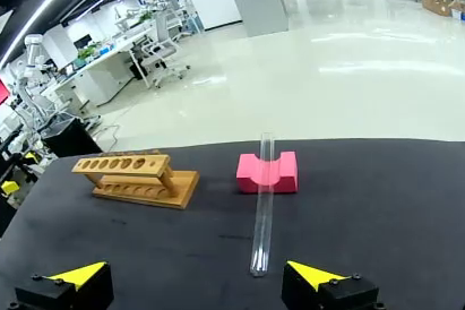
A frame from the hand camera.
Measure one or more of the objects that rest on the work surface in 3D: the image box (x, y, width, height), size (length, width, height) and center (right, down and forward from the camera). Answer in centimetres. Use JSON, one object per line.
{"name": "pink holder block", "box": [236, 152, 62, 41], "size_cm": [8.1, 4.3, 3.8], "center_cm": [5.1, 2.7, 33.2]}

